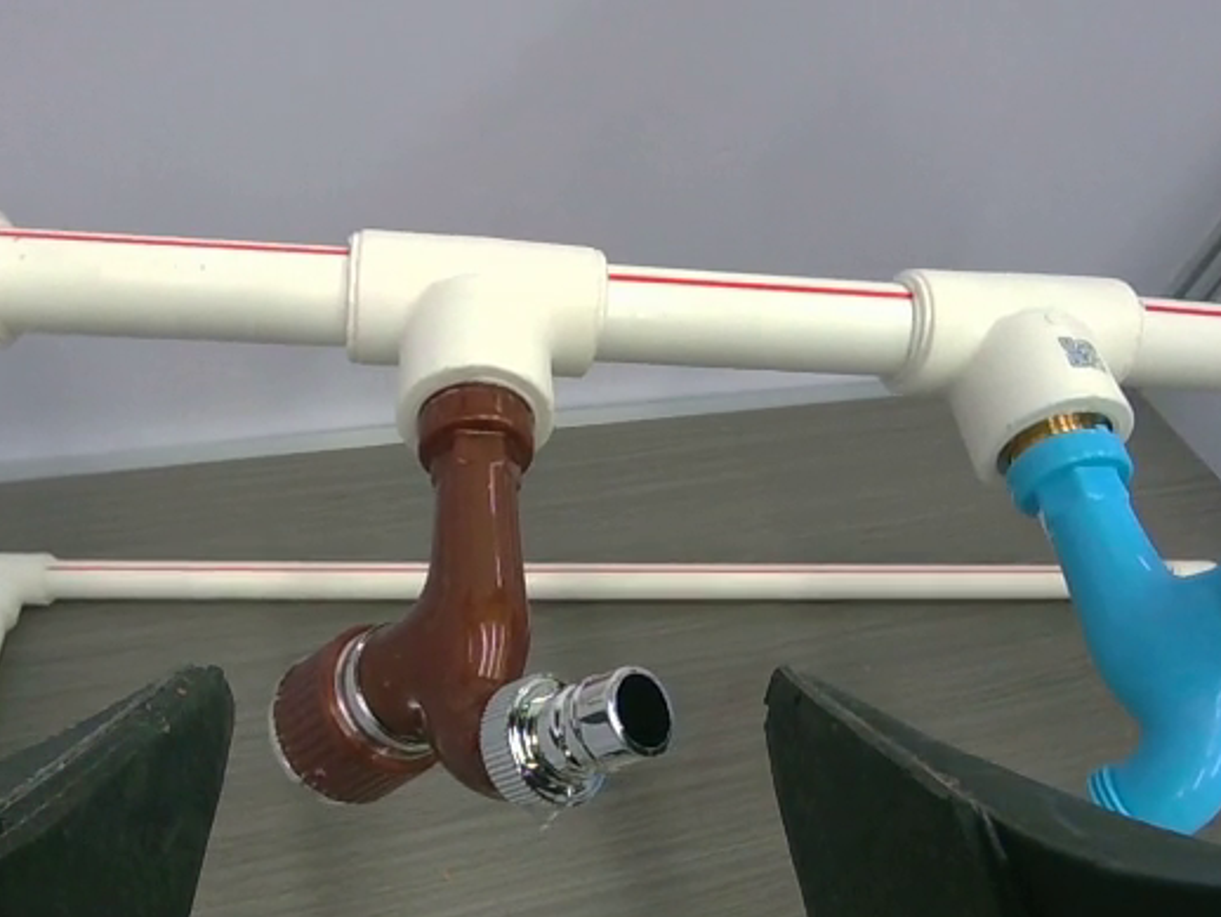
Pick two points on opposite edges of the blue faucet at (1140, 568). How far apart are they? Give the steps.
Real size ≈ 9.2 cm
Opposite edges: (1104, 430), (1208, 822)
Apparent size = √((1208 - 1104)² + (822 - 430)²) = 406 px
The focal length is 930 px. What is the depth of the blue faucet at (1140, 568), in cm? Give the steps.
Distance = focal length · real size / apparent size = 930 · 9.2 / 406 = 21.1 cm
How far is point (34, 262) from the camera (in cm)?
21.4
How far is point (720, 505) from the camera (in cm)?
73.2
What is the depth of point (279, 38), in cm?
52.1
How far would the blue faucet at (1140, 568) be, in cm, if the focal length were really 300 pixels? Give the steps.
Distance = focal length · real size / apparent size = 300 · 9.2 / 406 = 6.8 cm
